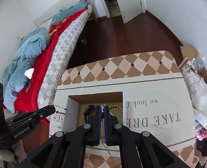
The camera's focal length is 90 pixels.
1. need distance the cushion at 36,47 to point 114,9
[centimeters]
Approximately 260.2 centimeters.
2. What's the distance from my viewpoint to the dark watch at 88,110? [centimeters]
It's roughly 27.5 centimeters from the lens.
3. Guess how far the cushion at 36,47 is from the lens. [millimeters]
541 millimeters or so.
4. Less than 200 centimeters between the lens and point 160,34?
Yes
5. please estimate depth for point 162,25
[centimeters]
Point 162,25 sits about 103.3 centimeters away.
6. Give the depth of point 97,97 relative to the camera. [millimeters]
269 millimeters, roughly.
